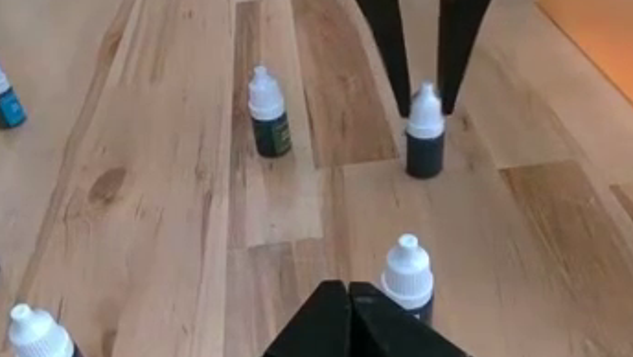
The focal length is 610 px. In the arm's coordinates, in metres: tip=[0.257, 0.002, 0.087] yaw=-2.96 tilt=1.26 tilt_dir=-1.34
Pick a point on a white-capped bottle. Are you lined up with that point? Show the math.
White-capped bottle: at (405, 282)
Spot straight below the gripper: below the picture
Gap right in the picture ≈ 0.018 m
Gap up in the picture ≈ 0.066 m
Picture right, in the arm's axes = (cos(yaw), sin(yaw)) = (cos(-2.96), sin(-2.96)) = (-0.984, -0.181)
Picture up, in the arm's axes = (-sin(yaw), cos(yaw)) = (0.181, -0.984)
Move = gap right × picture right + gap up × picture up = 0.018 × (-0.984, -0.181) + 0.066 × (0.181, -0.984) = (-0.006, -0.068) m
New position = tip + move = (0.257, 0.002) + (-0.006, -0.068) = (0.251, -0.066) m
Length of the move = √((-0.006)² + (-0.068)²) = 0.068 m
Lined up (within 0.02 m)? 0.068 ≥ 0.02, so no
